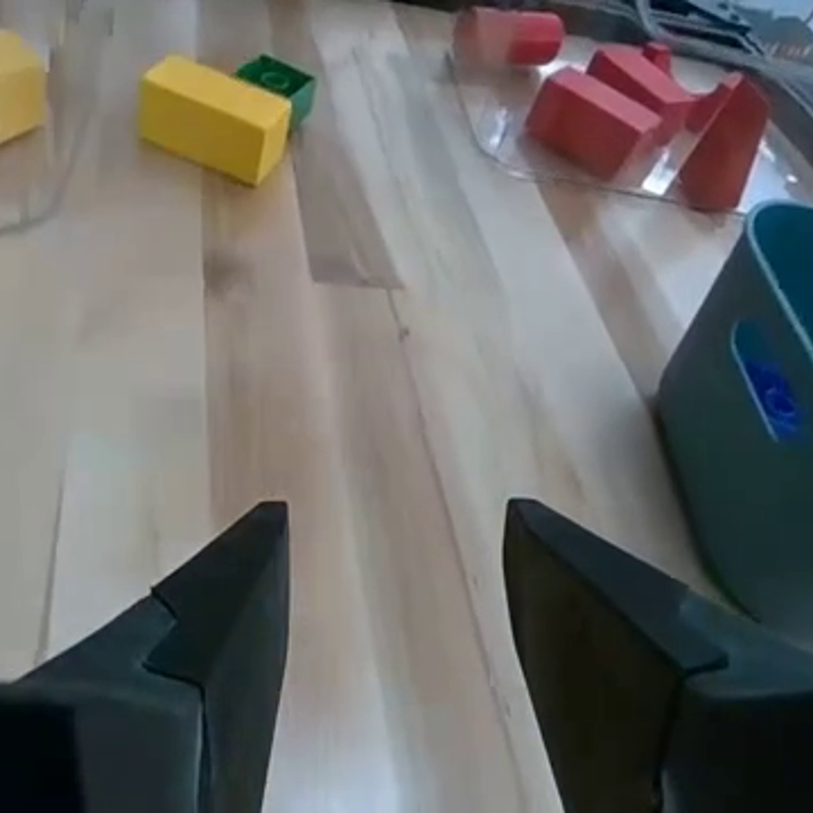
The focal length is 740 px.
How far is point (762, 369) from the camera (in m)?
0.252
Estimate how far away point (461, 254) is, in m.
0.333
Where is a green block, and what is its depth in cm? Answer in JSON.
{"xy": [260, 71], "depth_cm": 35.4}
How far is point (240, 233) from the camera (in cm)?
30.8
